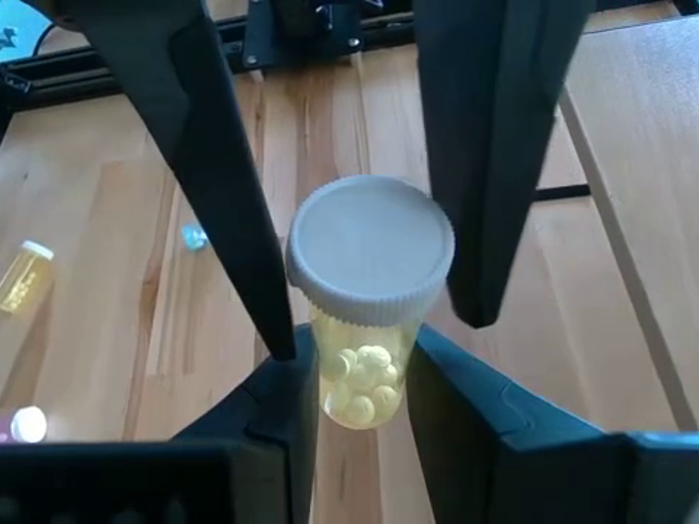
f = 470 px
Query: Give me the range from the camera to the spot at (x=248, y=66). In metres, please. Answer in a sentence.
Result: The distance between the lens and the spot at (x=248, y=66) is 0.476 metres.
Query: I want to know how far the spot at (x=348, y=255) is from the white cap at (x=370, y=249). In metres, please. Answer in a sentence.
Result: A string stretched from the spot at (x=348, y=255) to the white cap at (x=370, y=249) would measure 0.004 metres.
Query: Tell me the depth offset from the white cap at (x=370, y=249) to the spot at (x=69, y=229). In metres, please. Answer in a sentence.
Result: The spot at (x=69, y=229) is more remote from the camera than the white cap at (x=370, y=249) by 0.357 metres.
